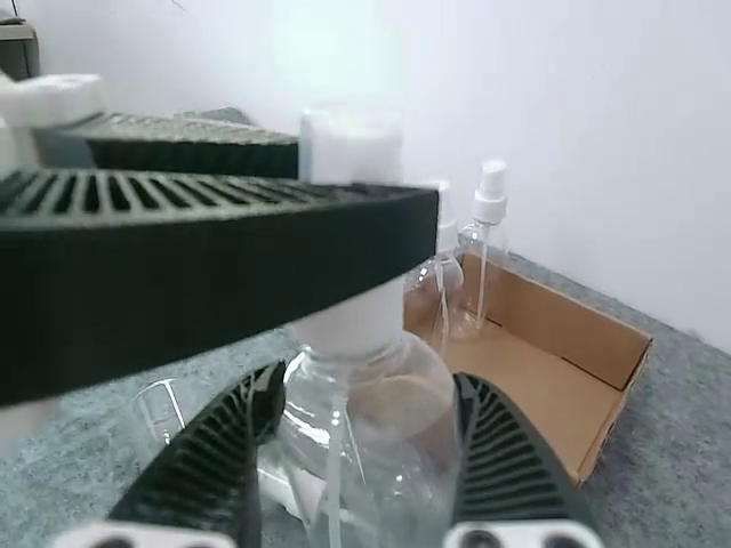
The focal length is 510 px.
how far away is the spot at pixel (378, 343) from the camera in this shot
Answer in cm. 11.5 cm
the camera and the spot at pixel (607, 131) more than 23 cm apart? yes
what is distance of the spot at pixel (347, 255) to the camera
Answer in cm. 8.2 cm
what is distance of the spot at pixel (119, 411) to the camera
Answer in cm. 31.8 cm
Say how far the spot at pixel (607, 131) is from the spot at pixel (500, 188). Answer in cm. 17.4 cm
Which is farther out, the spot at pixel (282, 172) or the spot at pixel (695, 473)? the spot at pixel (695, 473)
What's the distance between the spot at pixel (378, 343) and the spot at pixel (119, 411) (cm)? 26.6 cm
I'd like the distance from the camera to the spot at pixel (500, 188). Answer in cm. 35.2 cm
